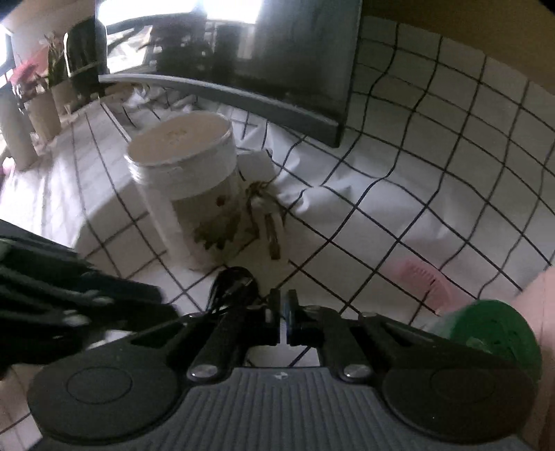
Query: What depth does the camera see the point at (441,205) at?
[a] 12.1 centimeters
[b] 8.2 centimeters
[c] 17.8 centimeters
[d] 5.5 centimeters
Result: [c]
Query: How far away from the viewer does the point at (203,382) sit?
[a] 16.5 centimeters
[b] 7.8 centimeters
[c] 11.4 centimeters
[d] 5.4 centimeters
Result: [d]
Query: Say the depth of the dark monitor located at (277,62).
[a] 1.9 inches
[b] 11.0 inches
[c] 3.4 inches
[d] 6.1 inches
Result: [d]
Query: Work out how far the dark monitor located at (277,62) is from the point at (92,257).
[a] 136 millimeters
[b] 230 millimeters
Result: [b]
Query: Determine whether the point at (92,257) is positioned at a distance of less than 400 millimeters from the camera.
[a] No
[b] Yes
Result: [b]
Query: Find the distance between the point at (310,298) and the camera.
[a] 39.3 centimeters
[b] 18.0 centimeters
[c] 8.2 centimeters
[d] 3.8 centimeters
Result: [b]
